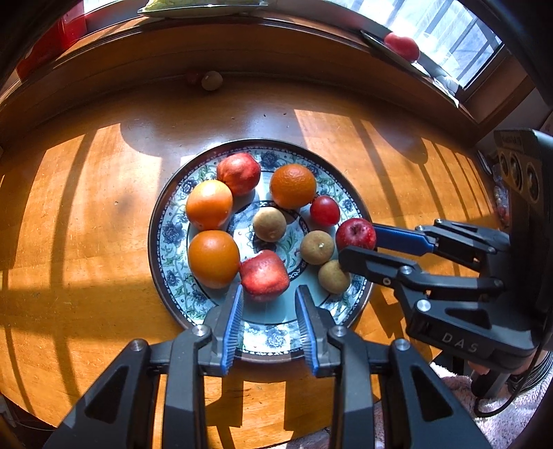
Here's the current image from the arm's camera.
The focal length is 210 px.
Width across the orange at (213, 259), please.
Roughly 3.2 centimetres.
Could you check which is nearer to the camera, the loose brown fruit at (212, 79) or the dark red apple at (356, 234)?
The dark red apple.
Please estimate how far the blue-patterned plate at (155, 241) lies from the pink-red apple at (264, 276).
Roughly 7.8 centimetres.
